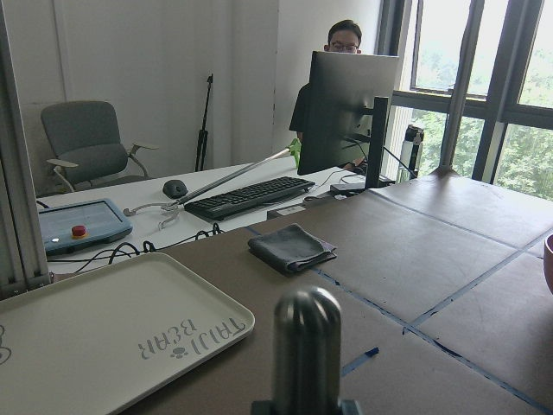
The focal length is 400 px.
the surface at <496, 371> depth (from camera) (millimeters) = 487
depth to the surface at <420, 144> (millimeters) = 1358
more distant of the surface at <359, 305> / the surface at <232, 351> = surface at <359, 305>
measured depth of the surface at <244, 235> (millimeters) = 810
